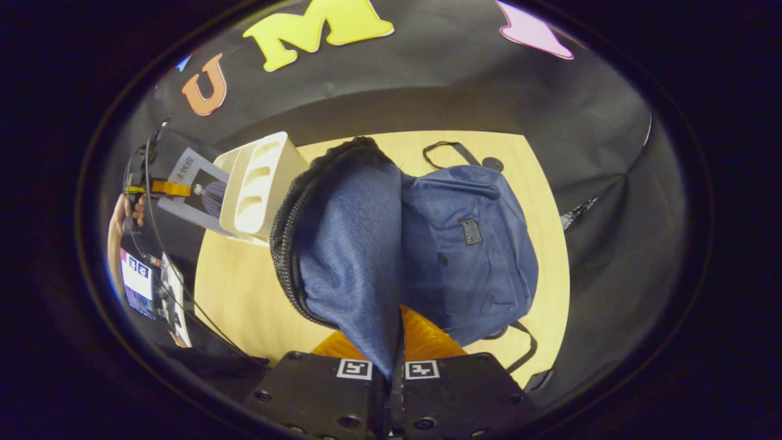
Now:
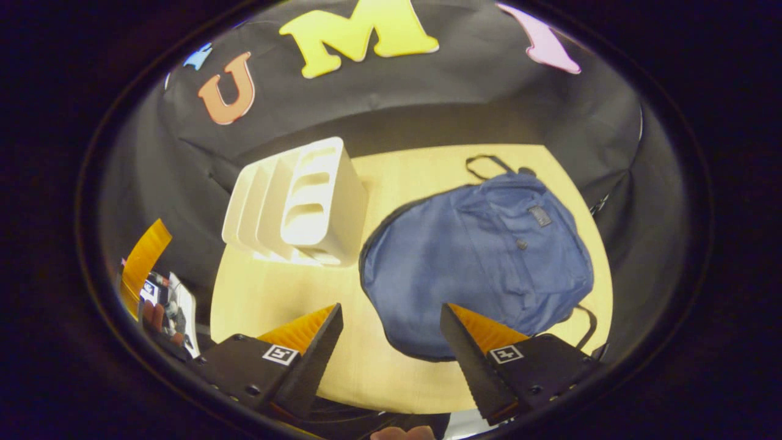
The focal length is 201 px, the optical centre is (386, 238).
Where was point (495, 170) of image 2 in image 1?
[456, 159]
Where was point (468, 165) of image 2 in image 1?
[426, 152]
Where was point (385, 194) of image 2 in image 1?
hidden
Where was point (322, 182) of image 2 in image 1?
[267, 174]
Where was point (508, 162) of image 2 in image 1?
[473, 151]
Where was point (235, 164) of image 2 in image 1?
[217, 148]
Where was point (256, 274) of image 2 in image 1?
[227, 252]
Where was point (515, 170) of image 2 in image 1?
[480, 160]
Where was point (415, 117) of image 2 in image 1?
[371, 103]
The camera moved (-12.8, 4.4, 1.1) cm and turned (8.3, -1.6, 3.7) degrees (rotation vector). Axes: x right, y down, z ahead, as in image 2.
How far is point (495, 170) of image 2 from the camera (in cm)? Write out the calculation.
Match in image 1: (456, 159)
Lens distortion: too large to triangulate
Depth ~ 47.8 cm
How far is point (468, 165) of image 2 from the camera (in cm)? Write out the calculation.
Match in image 1: (426, 152)
Lens distortion: too large to triangulate
Depth ~ 50.5 cm
